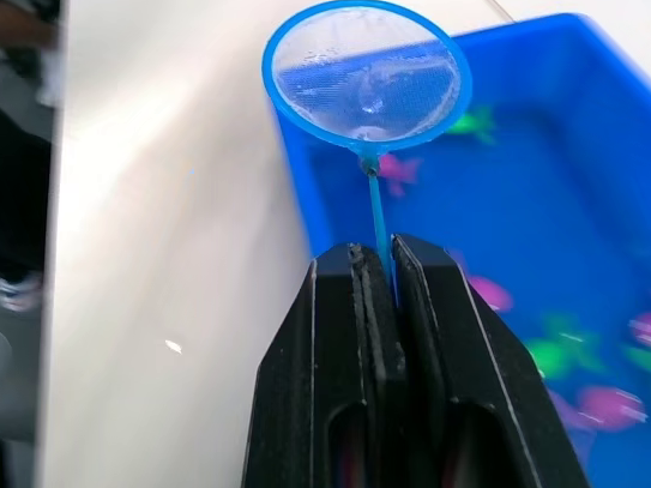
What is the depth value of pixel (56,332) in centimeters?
approx. 27.5 cm

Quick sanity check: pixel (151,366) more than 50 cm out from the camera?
no

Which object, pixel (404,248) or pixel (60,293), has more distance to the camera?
pixel (60,293)

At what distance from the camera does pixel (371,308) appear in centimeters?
approx. 6.8 cm

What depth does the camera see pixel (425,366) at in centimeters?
approx. 6.2 cm

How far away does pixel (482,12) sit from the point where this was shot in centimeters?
approx. 41.2 cm

